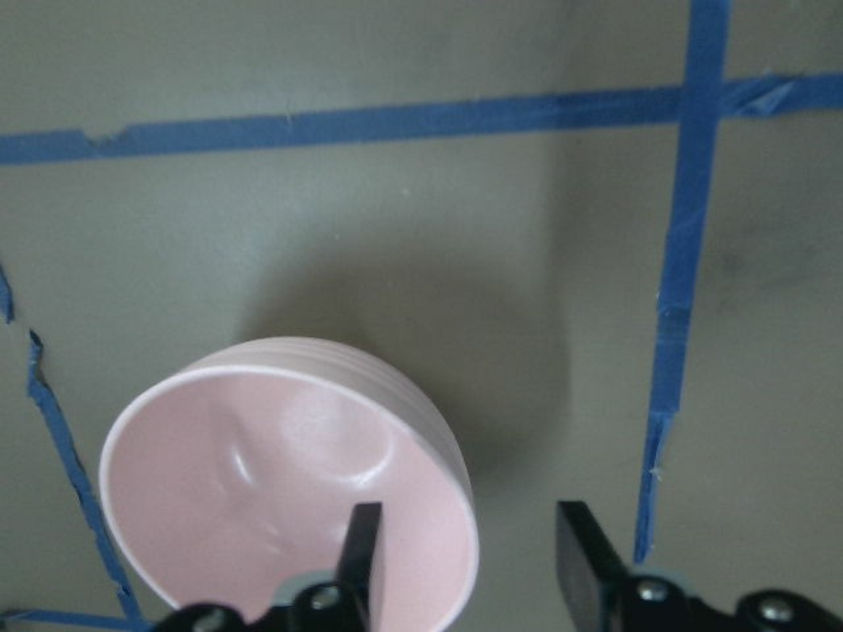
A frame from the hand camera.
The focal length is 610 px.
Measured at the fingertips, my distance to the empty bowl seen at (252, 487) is 0.116m.
